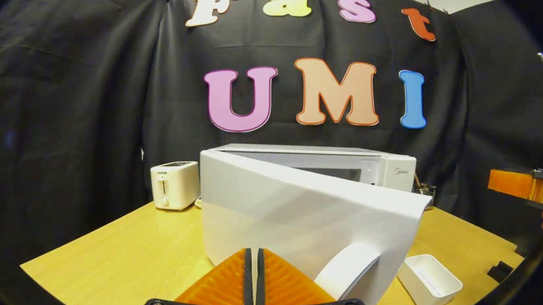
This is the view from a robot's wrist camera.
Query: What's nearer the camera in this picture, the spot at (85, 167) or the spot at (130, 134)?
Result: spot at (85, 167)
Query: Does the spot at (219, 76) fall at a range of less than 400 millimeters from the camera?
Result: no
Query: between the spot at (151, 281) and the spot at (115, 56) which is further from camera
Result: spot at (115, 56)
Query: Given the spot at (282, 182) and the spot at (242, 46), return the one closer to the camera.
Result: spot at (282, 182)
